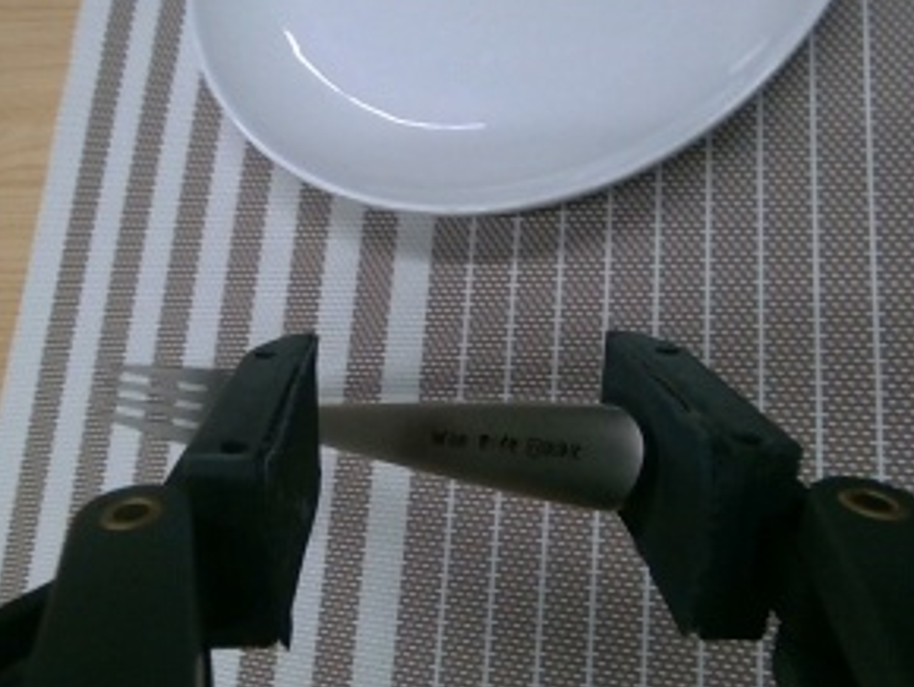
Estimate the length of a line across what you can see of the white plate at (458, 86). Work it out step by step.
Actual span ≈ 15.5 cm
Opposite edges: (212, 86), (757, 86)
Apparent span = 757 - 212 = 545 px
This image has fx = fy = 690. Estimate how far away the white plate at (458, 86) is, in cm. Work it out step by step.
Depth = focal length * actual span / apparent span = 690 * 15.5 / 545 = 19.6 cm
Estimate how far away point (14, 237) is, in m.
0.251
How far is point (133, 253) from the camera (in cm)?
23.4
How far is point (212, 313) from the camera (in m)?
0.220
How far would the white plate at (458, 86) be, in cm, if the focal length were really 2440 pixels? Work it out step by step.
Depth = focal length * actual span / apparent span = 2440 * 15.5 / 545 = 69.4 cm
